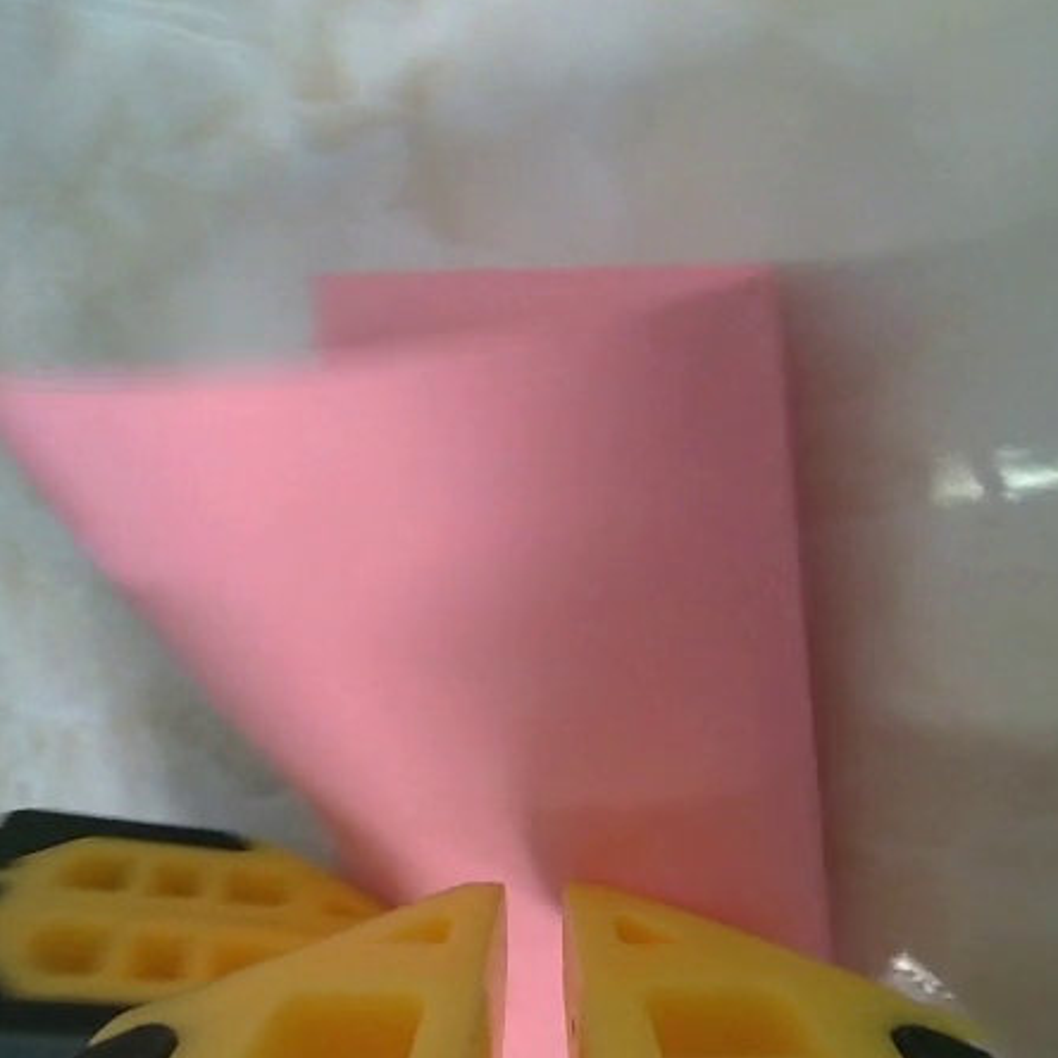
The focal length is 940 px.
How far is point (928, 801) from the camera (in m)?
0.085
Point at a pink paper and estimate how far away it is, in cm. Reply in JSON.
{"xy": [561, 556], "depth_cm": 10.7}
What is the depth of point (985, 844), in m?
0.082
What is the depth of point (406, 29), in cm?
11.6
